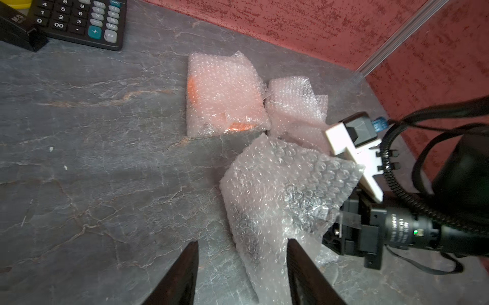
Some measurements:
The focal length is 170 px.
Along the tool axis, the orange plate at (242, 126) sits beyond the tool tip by 22.4 cm.
